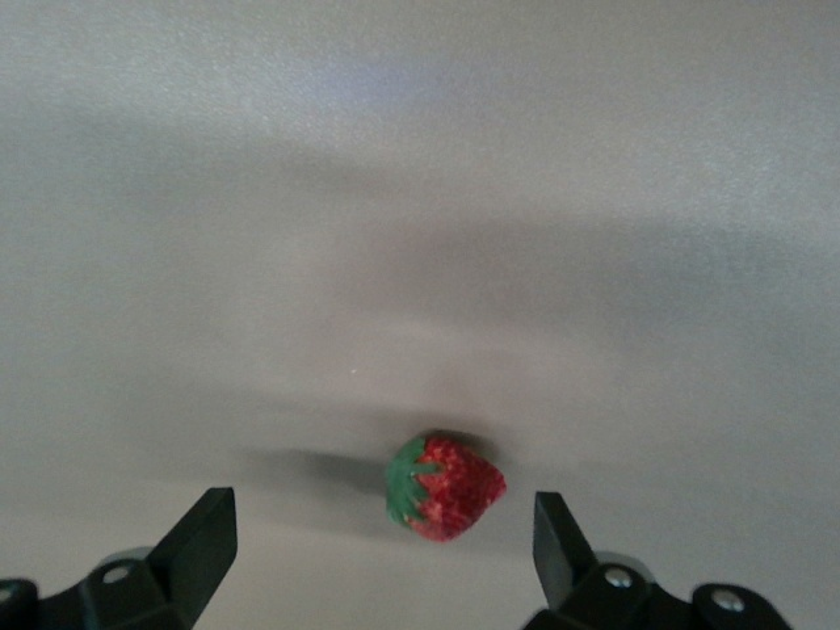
In this image, the strawberry seen at column 441, row 486 sits on the gripper's right.
